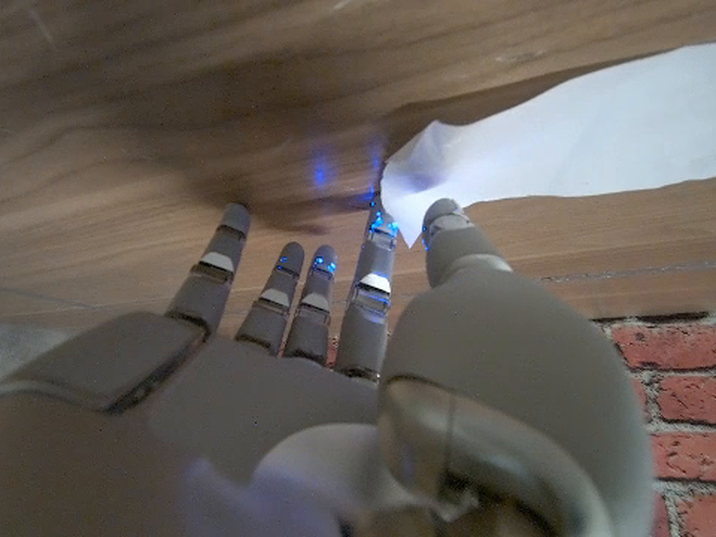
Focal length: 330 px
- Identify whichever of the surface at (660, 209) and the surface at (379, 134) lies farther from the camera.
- The surface at (660, 209)
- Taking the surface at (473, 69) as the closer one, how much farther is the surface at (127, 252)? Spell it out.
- Ten centimetres
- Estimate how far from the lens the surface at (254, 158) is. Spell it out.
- Thirteen centimetres
